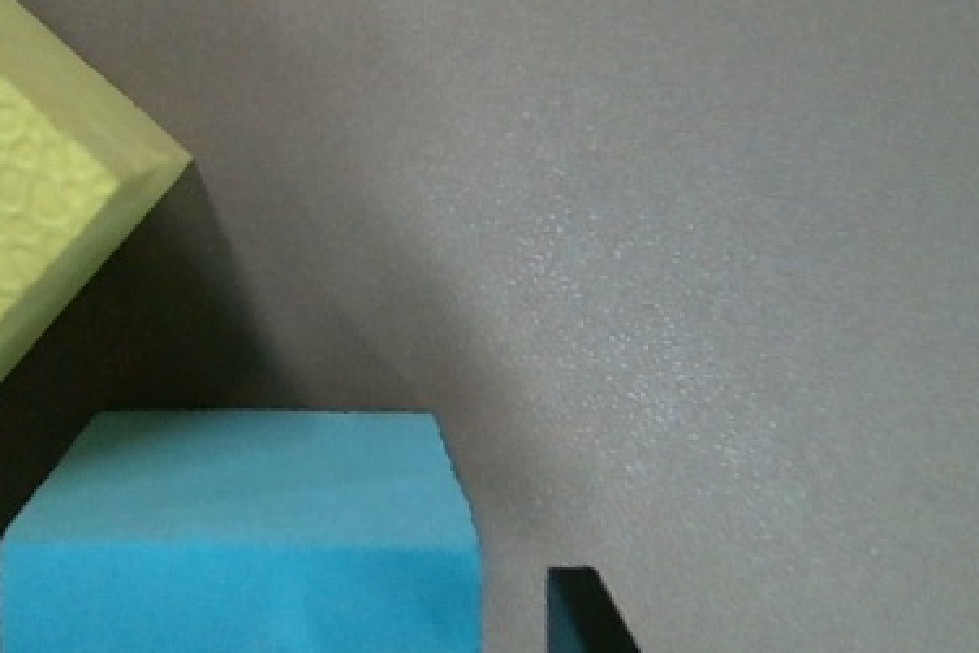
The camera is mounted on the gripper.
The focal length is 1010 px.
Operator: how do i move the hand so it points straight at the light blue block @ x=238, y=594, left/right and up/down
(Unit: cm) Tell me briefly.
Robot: Translate 0 centimeters to the left and 2 centimeters up.
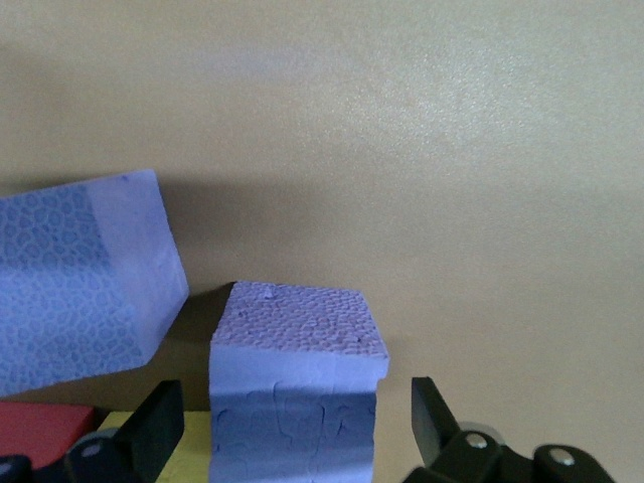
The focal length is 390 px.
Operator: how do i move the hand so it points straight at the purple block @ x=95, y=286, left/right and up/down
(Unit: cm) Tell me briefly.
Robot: Translate 6 centimeters to the left and 5 centimeters up.
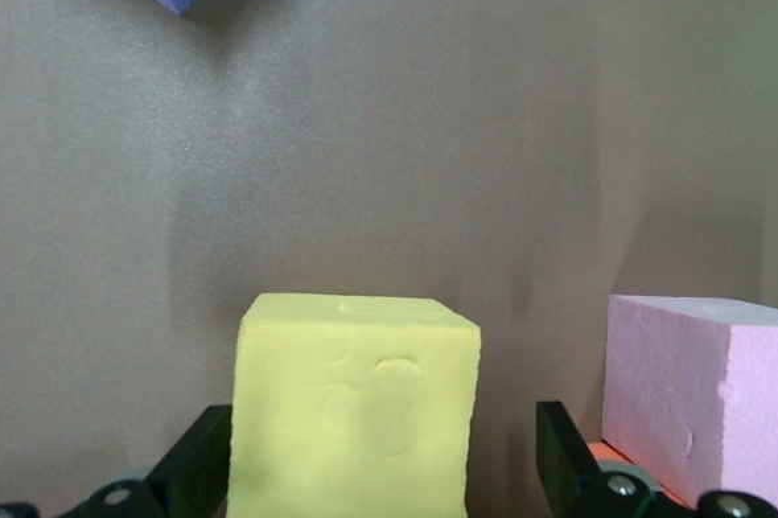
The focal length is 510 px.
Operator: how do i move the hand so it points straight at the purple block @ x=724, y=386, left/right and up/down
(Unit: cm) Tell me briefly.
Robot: Translate 10 centimeters to the right and 1 centimeter up.
